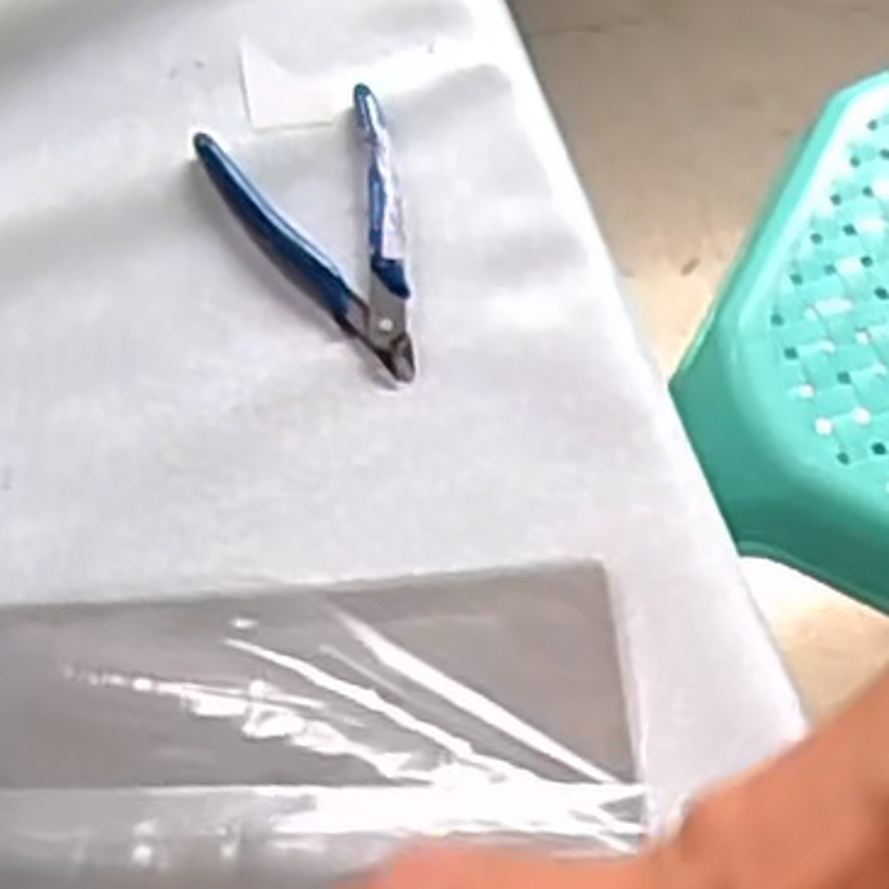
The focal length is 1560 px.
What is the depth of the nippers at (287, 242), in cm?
56.6
